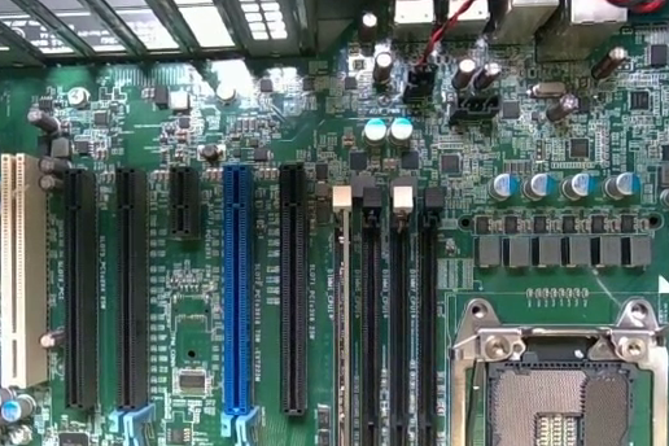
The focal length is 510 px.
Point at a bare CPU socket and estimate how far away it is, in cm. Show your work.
Location: (559, 429)
Edge pixels: (453, 433), (668, 433)
Apparent size = 668 - 453 = 215 px
Real size ≈ 7.6 cm
Distance = focal length × real size / apparent size = 510 × 7.6 / 215 = 18.0 cm
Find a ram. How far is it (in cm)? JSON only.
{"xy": [344, 311], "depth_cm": 18.6}
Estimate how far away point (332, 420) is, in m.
0.190
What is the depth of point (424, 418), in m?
0.187
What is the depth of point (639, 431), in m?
0.181
